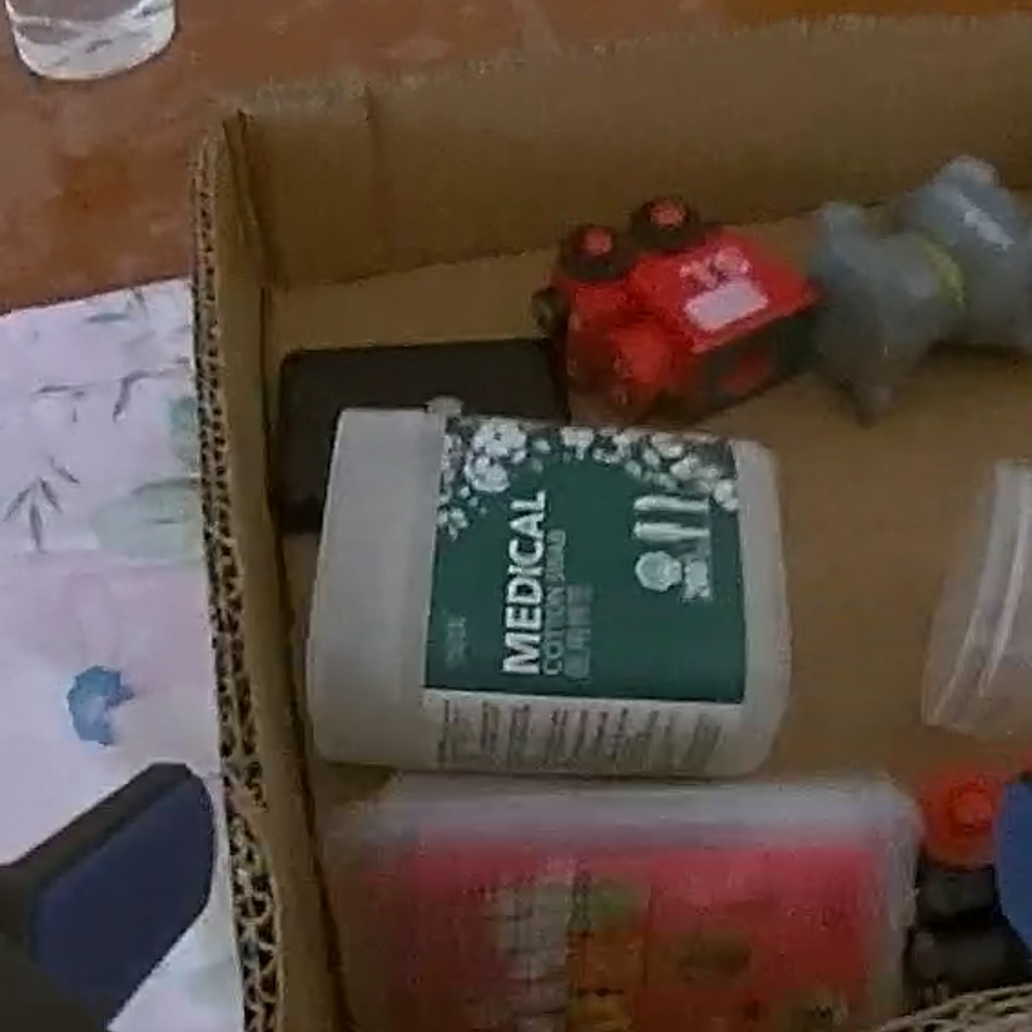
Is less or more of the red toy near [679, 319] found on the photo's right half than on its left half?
more
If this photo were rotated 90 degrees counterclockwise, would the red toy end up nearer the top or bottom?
top
